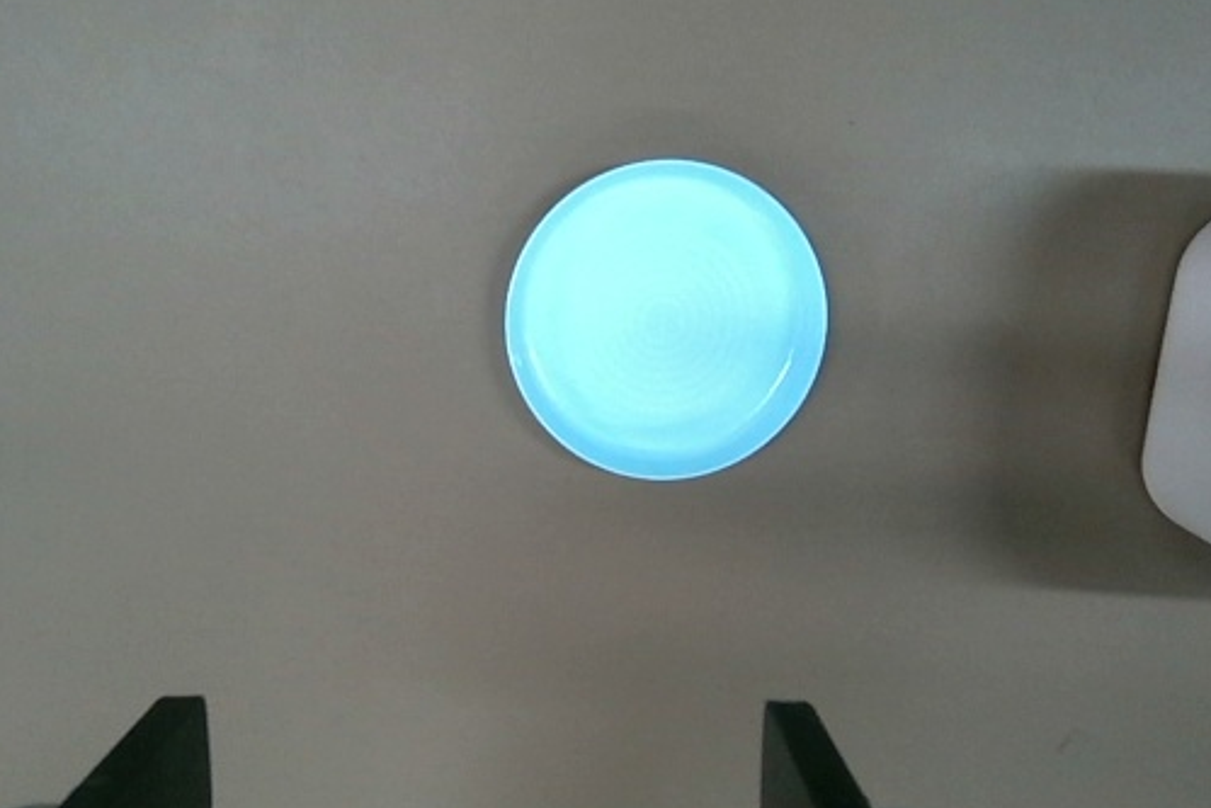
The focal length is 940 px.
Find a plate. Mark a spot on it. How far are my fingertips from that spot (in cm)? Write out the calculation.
Where the fingertips would meet: pixel (484, 754), depth: about 16.4 cm
Plate: pixel (668, 292), depth: about 55.3 cm
Forward = object depth - fingertip depth = 55.3 - 16.4 = 38.9 cm
Right of the fingertips: about 8.3 cm
Down from the fingertips: about -12.5 cm
Distance = sqrt(forward^2 + right^2 + down^2) = sqrt(38.9^2 + 8.3^2 + (-12.5)^2) = 41.7 cm
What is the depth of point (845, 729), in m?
0.608
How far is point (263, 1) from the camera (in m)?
0.532
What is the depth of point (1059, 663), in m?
0.598
